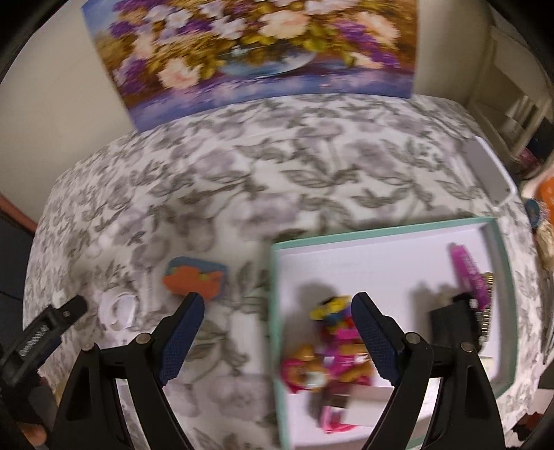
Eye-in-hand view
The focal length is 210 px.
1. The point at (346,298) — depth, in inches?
6.3 inches
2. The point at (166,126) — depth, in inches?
13.5 inches
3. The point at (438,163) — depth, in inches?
9.1 inches
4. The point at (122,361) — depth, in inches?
2.2 inches
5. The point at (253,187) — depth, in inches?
9.9 inches
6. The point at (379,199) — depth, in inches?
8.8 inches
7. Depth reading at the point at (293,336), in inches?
7.2 inches
